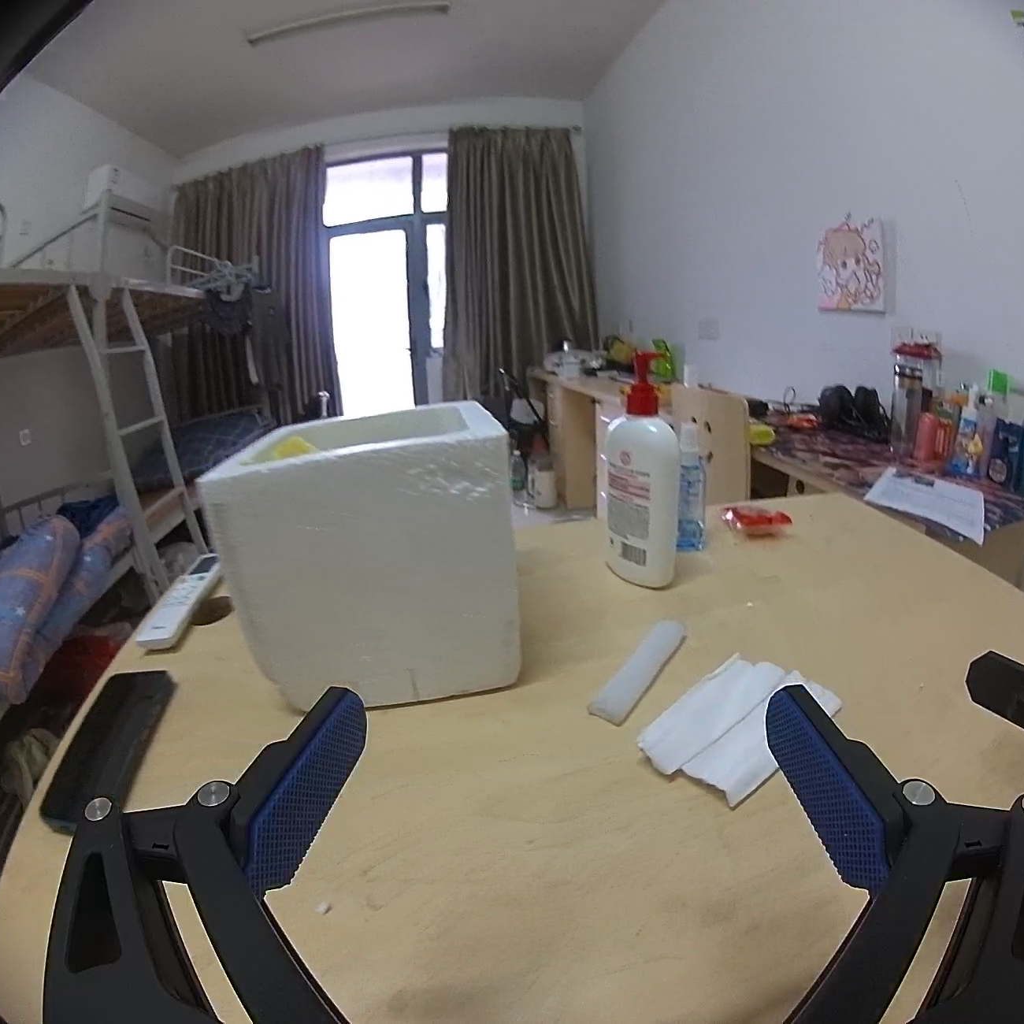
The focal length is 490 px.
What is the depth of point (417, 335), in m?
3.232
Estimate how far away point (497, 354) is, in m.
3.247
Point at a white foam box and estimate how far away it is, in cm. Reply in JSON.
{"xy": [372, 552], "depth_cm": 23.5}
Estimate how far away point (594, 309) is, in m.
3.277
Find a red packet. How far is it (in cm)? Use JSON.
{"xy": [756, 521], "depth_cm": 49.0}
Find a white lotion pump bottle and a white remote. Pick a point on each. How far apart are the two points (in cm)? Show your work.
White lotion pump bottle: pixel (642, 505), depth ~ 37.9 cm
White remote: pixel (179, 603), depth ~ 35.0 cm
Gap in the image plane ~ 43.3 cm
Depth gap = 37.9 - 35.0 = 2.9 cm
Straight-line distance = sqrt(gap in the image plane**2 + depth gap**2) = sqrt(43.3**2 + 2.9**2) = 43.4 cm
